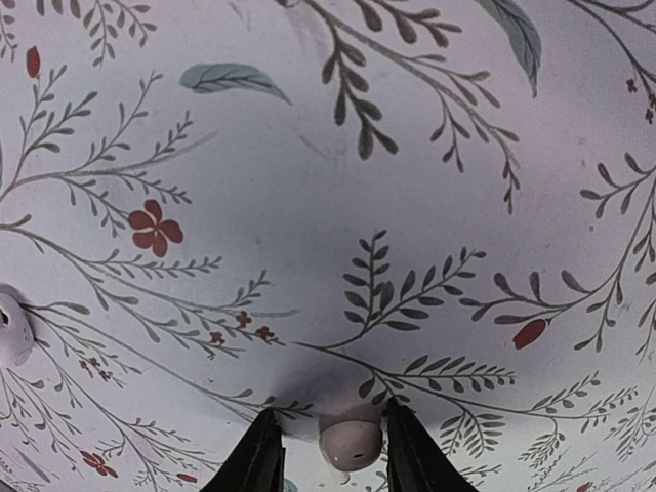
Question: In the actual world, the spot at pixel (99, 117) is how far from the spot at pixel (511, 262), in cm?
Answer: 10.7

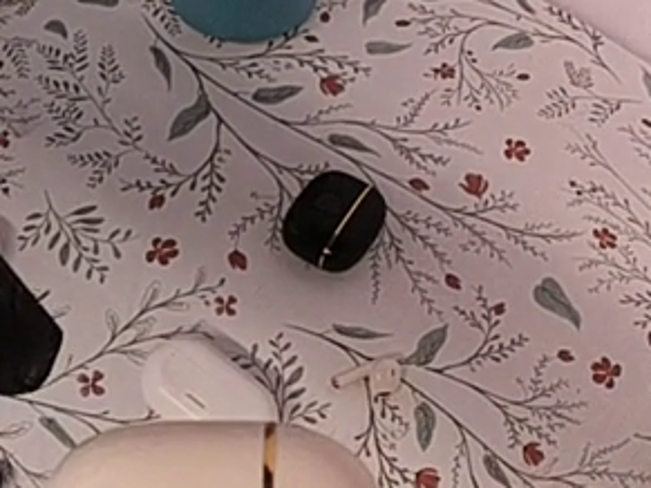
Question: In the actual world, the spot at pixel (202, 180) is how far from the spot at pixel (327, 453), in cm?
Answer: 33.6

